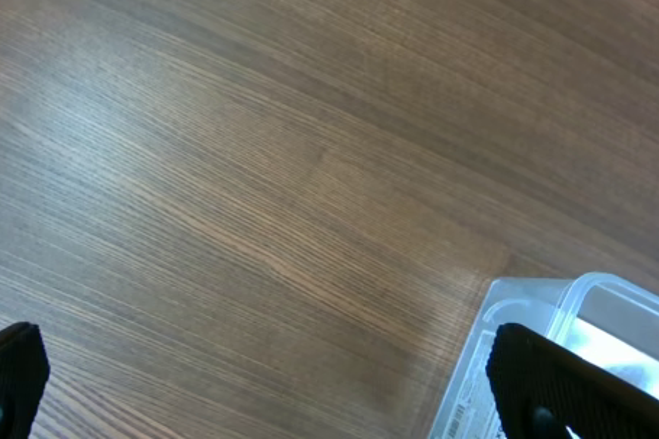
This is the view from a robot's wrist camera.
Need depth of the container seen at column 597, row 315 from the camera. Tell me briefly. Estimated at 14.1 in.
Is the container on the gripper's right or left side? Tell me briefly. Right, no doubt.
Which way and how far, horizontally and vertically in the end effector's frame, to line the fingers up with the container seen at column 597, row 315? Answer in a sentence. It's 9.9 in to the right and 7.0 in down in the gripper's frame.
